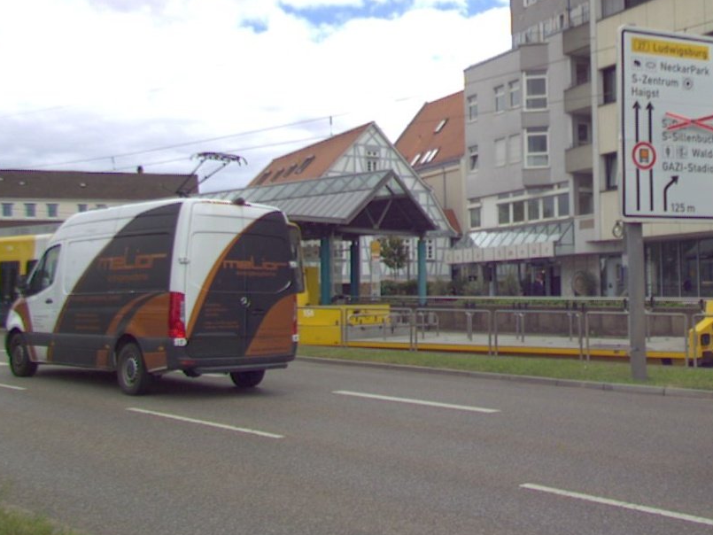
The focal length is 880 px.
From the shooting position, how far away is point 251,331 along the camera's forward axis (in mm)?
11217

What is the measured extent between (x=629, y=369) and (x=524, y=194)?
103ft

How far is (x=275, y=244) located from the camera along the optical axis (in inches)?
455

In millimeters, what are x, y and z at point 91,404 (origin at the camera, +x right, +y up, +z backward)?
(-3282, -1679, -11933)

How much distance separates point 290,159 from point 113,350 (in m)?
58.7

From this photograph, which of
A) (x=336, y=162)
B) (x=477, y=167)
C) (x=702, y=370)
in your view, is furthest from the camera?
(x=336, y=162)

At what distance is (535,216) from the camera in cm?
4600

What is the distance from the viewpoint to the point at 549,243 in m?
43.4

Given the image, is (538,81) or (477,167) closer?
(538,81)

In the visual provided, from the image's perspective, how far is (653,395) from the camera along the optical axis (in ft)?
41.0

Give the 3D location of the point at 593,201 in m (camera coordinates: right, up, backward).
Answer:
(10.72, 2.90, -38.76)

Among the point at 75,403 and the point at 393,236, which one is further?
the point at 393,236

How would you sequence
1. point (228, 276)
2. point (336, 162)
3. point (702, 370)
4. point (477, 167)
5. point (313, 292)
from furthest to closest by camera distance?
point (336, 162) > point (477, 167) > point (702, 370) > point (313, 292) > point (228, 276)

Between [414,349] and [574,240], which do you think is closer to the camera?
[414,349]

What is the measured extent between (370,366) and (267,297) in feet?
20.6

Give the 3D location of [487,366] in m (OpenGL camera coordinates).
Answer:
(2.37, -1.74, -15.81)

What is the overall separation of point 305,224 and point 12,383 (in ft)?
18.8

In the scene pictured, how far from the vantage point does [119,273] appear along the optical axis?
499 inches

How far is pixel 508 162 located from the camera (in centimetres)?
4705

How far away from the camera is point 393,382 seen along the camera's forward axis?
14811 mm

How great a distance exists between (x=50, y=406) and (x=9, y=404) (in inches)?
22.7

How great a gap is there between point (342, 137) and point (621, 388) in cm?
4779

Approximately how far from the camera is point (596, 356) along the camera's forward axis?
1603cm
